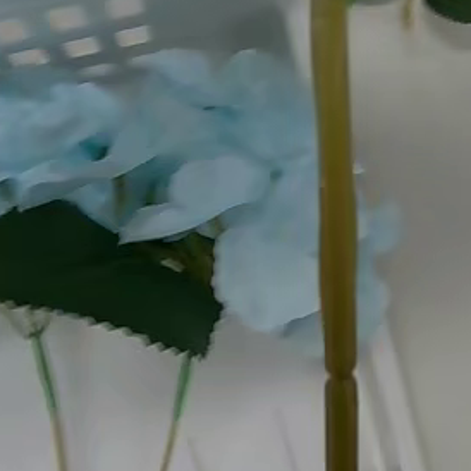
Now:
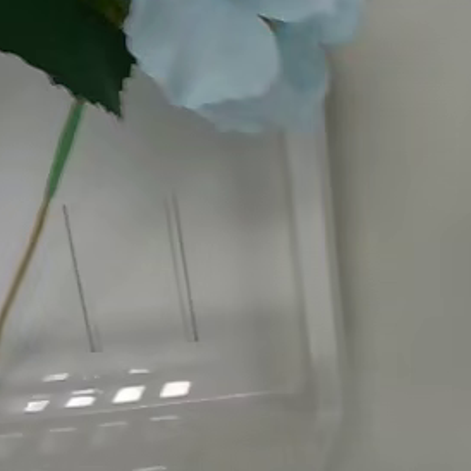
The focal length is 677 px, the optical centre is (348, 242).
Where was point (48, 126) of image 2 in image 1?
[169, 374]
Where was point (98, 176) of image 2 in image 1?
[214, 405]
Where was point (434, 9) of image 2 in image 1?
[446, 221]
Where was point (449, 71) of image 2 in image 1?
[465, 264]
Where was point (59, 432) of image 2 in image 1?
out of view
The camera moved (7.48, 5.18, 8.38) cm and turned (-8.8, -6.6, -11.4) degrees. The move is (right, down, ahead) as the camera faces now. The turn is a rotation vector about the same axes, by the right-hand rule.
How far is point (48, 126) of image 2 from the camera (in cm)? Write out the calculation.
Same point in image 1: (169, 374)
Lens distortion: small
Without the rotation = (169, 374) rotated by (8.8, 6.6, 11.4) degrees = (240, 238)
Disparity in x = 240 − 48 = 192 px
Pixels from centre = 240 − 348 = -108 px
Depth = (focal length × move right − pixels from centre × move ahead) / disparity = (677 × 7.48 − (-108) × 8.38) / 192 = (5063.96 − (-905.04)) / 192 = 5969 / 192 = 31.1 cm
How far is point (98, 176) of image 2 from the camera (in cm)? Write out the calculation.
Same point in image 1: (214, 405)
Lens distortion: small
Without the rotation = (214, 405) rotated by (8.8, 6.6, 11.4) degrees = (277, 276)
Disparity in x = 277 − 98 = 179 px
Pixels from centre = 277 − 348 = -71 px
Depth = (focal length × move right − pixels from centre × move ahead) / disparity = (677 × 7.48 − (-71) × 8.38) / 179 = (5063.96 − (-594.98)) / 179 = 5658.94 / 179 = 31.6 cm
